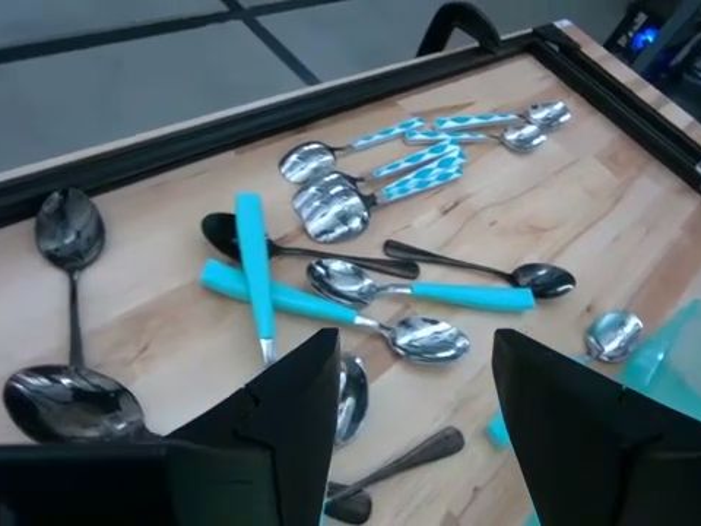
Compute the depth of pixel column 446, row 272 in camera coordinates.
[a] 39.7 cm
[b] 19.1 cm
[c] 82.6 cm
[a] 39.7 cm

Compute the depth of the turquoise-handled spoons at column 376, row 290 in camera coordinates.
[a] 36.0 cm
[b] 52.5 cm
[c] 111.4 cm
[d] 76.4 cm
[a] 36.0 cm

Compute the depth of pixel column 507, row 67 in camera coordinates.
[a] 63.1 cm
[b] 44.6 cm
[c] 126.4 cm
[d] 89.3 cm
[a] 63.1 cm

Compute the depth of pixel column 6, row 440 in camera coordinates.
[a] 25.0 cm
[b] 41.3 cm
[a] 25.0 cm

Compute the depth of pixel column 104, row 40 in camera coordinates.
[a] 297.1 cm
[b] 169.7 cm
[b] 169.7 cm

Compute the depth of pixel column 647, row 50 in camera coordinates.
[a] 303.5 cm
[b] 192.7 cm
[b] 192.7 cm

